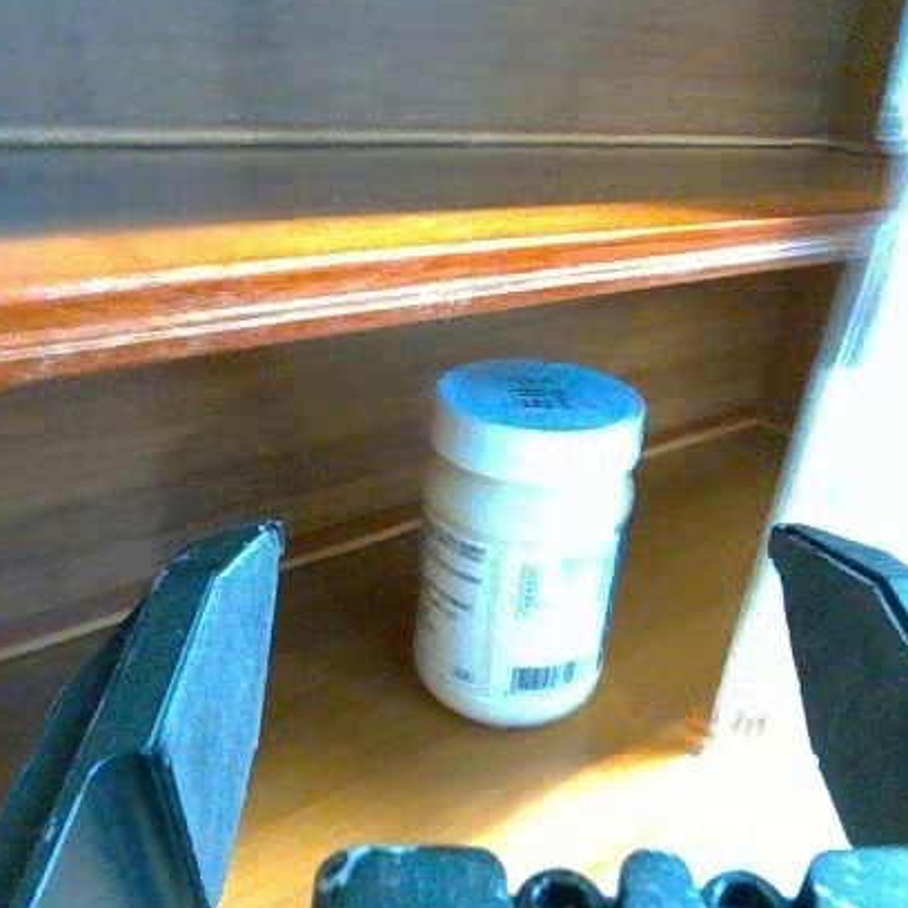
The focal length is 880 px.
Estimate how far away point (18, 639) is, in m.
0.323
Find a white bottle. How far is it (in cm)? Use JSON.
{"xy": [528, 492], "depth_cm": 26.5}
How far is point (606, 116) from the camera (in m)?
0.379
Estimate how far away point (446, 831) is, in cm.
25.4
